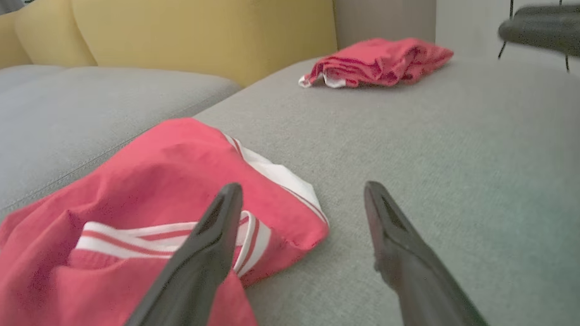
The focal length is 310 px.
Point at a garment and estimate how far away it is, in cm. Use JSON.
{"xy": [380, 62], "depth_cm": 36.3}
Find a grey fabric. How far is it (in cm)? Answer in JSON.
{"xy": [481, 141], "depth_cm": 27.9}
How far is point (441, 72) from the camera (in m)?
0.422
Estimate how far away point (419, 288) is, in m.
0.068
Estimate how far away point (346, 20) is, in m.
0.860
